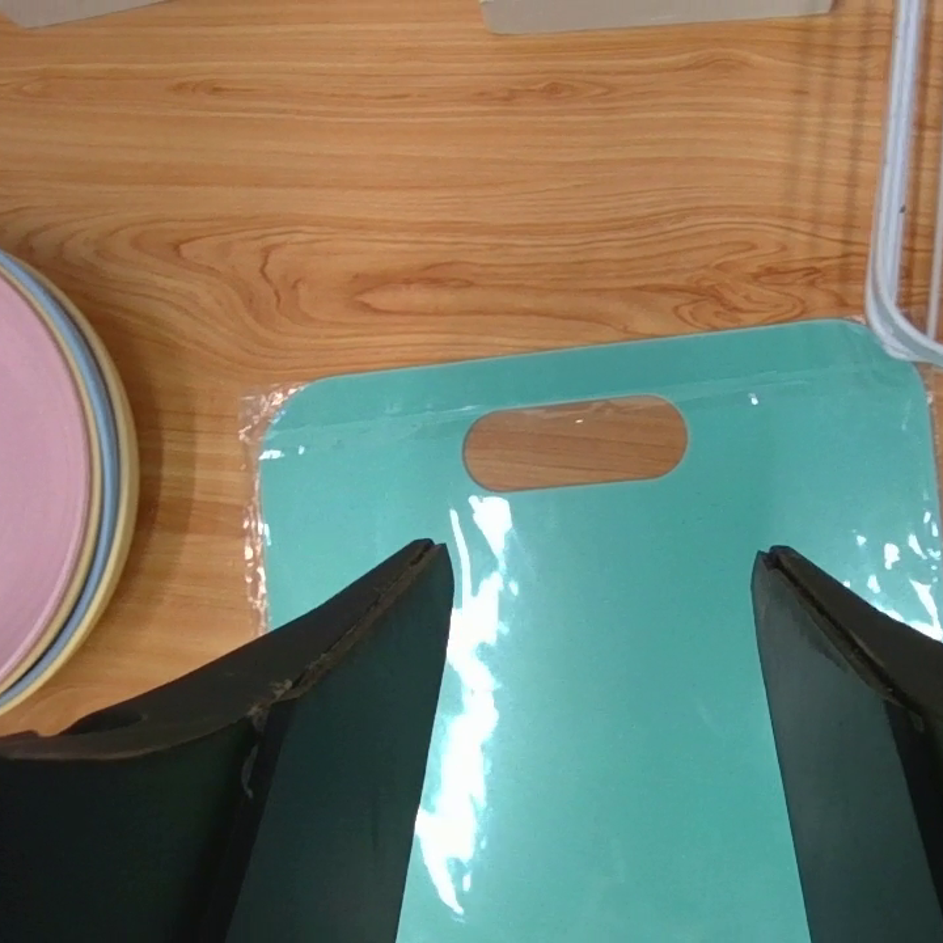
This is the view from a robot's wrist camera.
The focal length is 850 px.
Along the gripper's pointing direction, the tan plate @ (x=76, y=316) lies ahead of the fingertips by 165 millimeters.
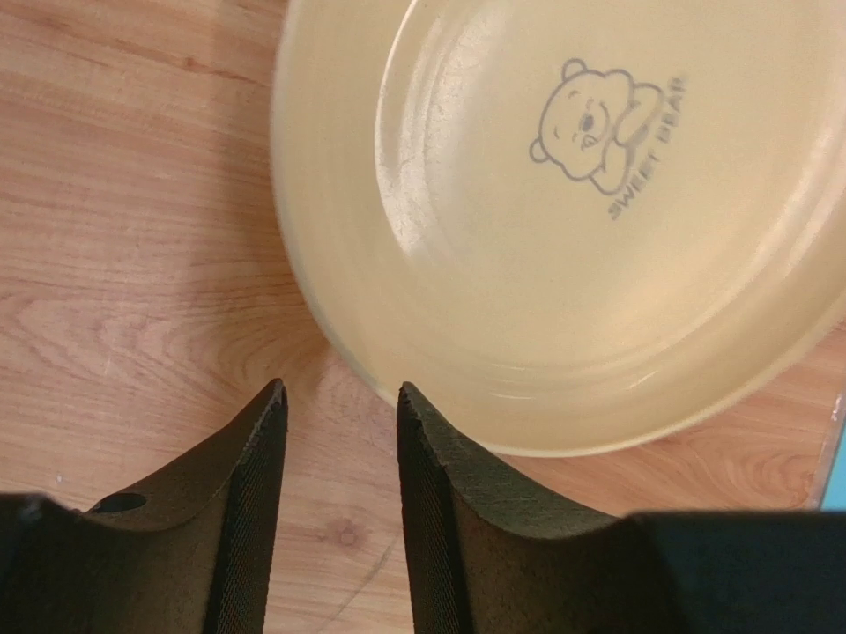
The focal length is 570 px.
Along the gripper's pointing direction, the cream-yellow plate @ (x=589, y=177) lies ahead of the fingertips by 65 millimeters.
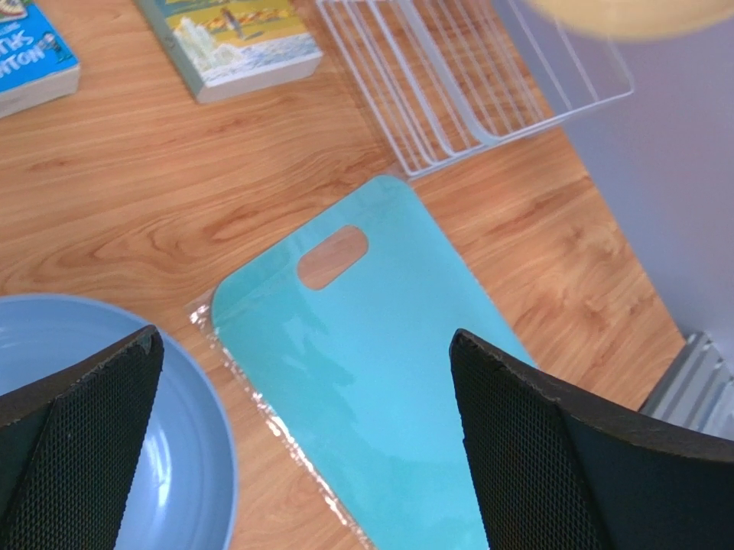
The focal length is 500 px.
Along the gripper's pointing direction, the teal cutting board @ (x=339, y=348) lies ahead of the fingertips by 128 millimeters.
